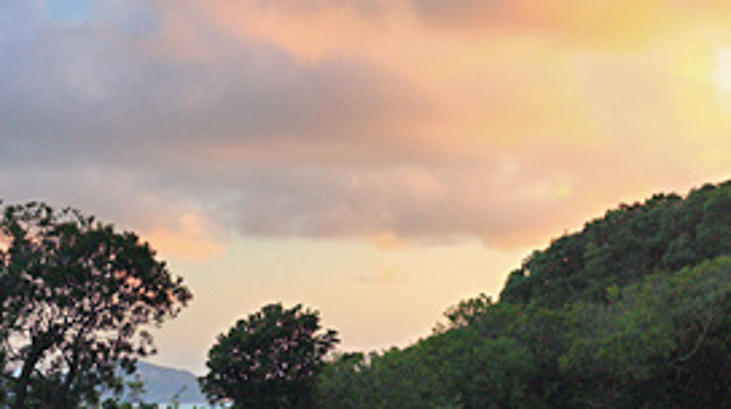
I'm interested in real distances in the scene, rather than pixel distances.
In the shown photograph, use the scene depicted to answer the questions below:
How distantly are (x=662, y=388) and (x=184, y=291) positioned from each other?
15.9 meters

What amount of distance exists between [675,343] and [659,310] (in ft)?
4.29

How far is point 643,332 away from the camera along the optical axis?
36731 mm

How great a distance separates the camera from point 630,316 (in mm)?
37625

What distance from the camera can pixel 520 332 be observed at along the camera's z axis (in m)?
38.6

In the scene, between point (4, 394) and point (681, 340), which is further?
point (681, 340)

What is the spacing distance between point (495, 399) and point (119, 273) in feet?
41.8

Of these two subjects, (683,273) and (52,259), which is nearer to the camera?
(52,259)

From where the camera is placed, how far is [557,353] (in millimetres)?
37816

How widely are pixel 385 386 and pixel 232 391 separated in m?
4.27

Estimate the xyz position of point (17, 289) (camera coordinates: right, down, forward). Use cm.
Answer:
(-873, 212, 2901)

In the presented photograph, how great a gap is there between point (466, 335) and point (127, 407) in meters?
12.5

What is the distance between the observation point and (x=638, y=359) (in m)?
36.5

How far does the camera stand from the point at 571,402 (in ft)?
122

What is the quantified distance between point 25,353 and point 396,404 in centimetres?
1000

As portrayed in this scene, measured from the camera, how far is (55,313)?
2960 cm

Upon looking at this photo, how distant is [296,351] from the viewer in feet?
106

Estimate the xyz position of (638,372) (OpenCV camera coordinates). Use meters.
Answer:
(8.60, 5.28, 36.10)

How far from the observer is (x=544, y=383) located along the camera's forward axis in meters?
37.4

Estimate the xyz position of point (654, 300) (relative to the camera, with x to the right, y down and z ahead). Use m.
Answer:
(9.82, 3.24, 38.84)

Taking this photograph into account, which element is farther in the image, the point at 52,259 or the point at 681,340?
the point at 681,340
